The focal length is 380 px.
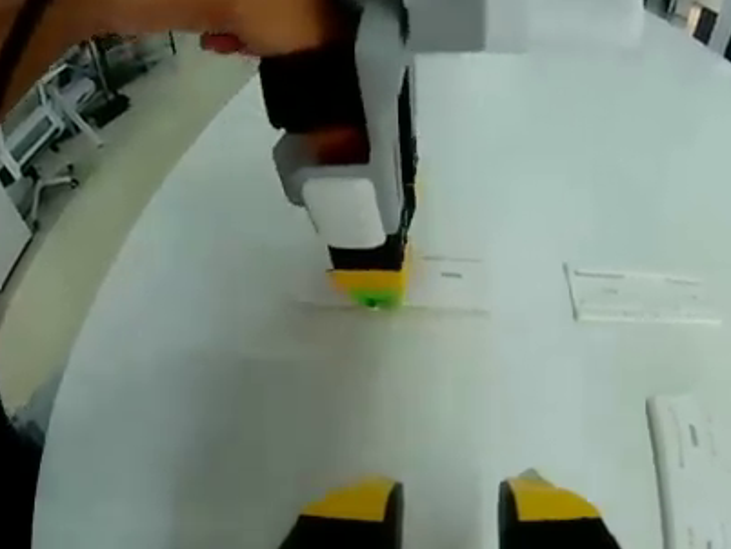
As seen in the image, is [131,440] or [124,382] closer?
[131,440]

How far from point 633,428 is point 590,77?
17.15 inches

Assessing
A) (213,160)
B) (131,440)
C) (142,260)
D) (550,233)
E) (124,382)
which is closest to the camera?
(131,440)

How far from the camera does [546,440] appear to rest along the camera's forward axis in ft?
0.45

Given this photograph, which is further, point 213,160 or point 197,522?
point 213,160

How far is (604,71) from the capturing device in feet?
1.30

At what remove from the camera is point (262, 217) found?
243 millimetres

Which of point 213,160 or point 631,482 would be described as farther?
point 213,160

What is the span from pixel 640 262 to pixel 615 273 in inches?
0.97

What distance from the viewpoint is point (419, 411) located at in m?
0.15

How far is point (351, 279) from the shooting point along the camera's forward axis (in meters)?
0.14

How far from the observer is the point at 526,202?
0.748 feet

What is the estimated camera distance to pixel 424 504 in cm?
12.8

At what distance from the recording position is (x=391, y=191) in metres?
0.09

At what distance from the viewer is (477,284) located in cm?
19.1

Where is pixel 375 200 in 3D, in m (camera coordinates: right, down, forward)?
(0.002, -0.018, 0.093)

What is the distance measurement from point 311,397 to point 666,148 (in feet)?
1.23

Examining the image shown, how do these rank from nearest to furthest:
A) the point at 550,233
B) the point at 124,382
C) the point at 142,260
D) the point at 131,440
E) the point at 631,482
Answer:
the point at 631,482 → the point at 131,440 → the point at 124,382 → the point at 550,233 → the point at 142,260

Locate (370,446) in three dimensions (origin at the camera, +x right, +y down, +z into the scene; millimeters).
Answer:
(0, 70, 146)

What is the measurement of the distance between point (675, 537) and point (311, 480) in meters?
0.16

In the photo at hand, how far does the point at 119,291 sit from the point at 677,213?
1.310 feet

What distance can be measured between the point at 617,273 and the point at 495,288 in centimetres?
7.7

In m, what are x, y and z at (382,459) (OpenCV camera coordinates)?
(0.005, 0.074, 0.142)
